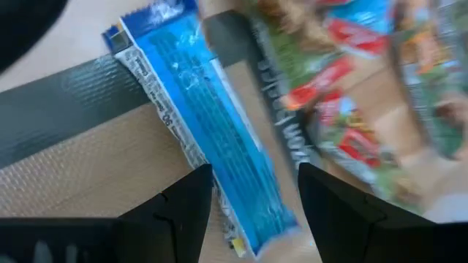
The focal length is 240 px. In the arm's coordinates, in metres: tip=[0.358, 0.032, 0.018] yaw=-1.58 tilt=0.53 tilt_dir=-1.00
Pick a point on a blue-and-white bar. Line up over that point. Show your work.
Blue-and-white bar: pixel (207, 142)
Spot straight below the gripper: (256, 174)
Gap right in the image ≈ -0.022 m
Gap up in the image ≈ 0.016 m
Image right, in the arm's axes = (cos(yaw), sin(yaw)) = (cos(-1.58), sin(-1.58)) = (-0.009, -1.000)
Image up, in the arm's axes = (-sin(yaw), cos(yaw)) = (1.000, -0.009)
Move = gap right * image right + gap up * image up = -0.022 * (-0.009, -1.000) + 0.016 * (1.000, -0.009) = (0.016, 0.022) m
Target = tip + move = (0.358, 0.032) + (0.016, 0.022) = (0.374, 0.054) m
Length of the move = sqrt(0.016^2 + 0.022^2) = 0.027 m
Already lined up (within 0.02 m)? 0.027 >= 0.02, so no
